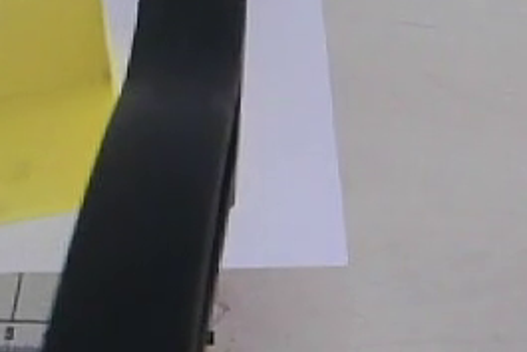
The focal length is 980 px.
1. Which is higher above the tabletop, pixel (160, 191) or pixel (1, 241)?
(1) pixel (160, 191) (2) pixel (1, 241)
1
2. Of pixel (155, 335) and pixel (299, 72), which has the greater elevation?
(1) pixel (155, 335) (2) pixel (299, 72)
1
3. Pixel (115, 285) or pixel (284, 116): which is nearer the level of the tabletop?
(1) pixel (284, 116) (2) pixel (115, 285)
1
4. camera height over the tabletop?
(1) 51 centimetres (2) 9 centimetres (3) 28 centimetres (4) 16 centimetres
3
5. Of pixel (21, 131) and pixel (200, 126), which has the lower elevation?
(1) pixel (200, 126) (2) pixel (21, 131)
2
